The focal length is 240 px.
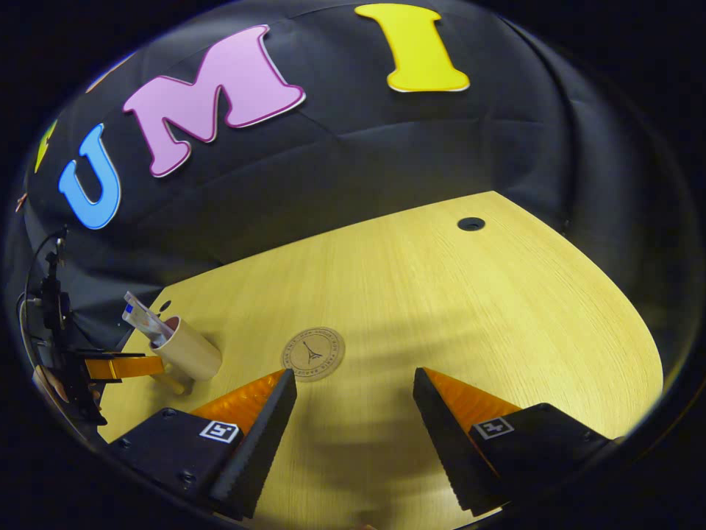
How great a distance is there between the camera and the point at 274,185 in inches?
17.72

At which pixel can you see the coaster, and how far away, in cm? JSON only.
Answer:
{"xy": [313, 352], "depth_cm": 28.5}

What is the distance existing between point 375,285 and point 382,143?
1.025 feet

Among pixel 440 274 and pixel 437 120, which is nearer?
pixel 440 274

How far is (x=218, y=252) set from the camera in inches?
22.45

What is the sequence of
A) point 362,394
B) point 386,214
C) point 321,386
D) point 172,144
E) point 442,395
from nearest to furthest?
point 442,395, point 362,394, point 321,386, point 172,144, point 386,214

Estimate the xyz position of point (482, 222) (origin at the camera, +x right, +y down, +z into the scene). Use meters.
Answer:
(0.252, -0.095, 0.407)

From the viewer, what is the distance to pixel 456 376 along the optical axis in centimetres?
19.7

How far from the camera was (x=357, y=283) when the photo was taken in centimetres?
38.3

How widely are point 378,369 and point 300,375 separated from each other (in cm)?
9.9

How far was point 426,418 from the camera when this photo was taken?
0.349 feet

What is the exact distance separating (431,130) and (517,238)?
28.9 centimetres

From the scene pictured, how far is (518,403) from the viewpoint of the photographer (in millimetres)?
141

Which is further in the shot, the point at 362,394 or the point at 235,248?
the point at 235,248

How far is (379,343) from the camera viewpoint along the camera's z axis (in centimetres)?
27.0

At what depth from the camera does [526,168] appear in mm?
430

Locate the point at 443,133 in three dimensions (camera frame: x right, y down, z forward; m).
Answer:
(0.188, -0.310, 0.393)

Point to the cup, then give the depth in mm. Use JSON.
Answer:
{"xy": [187, 350], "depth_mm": 257}

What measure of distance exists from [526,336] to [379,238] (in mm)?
346
